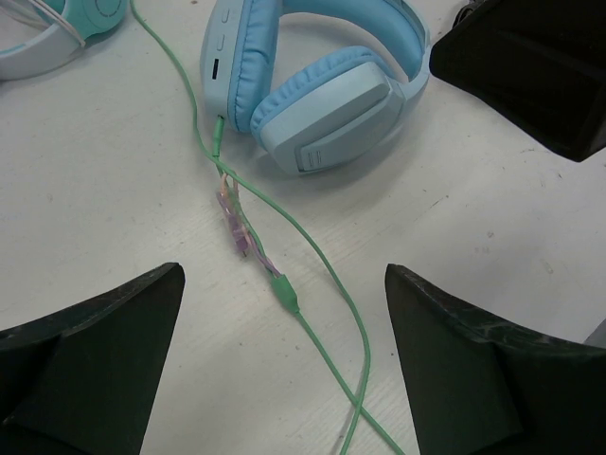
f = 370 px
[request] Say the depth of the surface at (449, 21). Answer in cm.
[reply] Its depth is about 41.2 cm.
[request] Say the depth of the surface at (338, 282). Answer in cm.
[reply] Its depth is about 29.0 cm.
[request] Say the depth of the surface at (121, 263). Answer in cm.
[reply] Its depth is about 28.6 cm.
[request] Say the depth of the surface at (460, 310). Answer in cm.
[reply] Its depth is about 9.8 cm.
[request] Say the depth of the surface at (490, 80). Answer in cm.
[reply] Its depth is about 13.8 cm.
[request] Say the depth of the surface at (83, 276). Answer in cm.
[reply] Its depth is about 28.1 cm.
